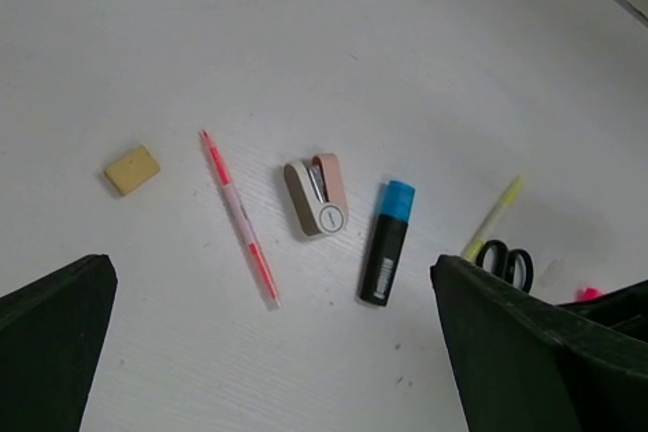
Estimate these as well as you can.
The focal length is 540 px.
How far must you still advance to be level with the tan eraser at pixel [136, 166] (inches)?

7.0 inches

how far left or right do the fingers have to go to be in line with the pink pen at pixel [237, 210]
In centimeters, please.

left 3.6 centimeters

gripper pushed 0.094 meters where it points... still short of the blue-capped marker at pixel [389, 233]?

yes

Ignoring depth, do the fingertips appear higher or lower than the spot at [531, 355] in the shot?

higher

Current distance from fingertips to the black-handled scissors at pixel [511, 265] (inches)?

16.1 inches

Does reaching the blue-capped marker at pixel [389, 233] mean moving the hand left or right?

right

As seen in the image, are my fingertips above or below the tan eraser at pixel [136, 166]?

below

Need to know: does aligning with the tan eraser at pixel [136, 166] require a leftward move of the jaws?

yes

